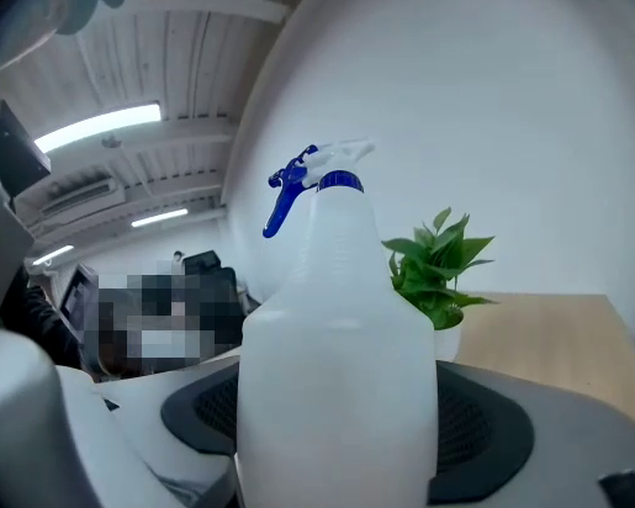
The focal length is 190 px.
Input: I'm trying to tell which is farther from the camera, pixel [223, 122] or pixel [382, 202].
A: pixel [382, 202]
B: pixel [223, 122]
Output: B
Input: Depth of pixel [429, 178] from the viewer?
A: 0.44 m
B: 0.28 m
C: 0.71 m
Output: C
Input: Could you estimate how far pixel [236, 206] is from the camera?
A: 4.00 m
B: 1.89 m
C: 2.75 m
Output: A
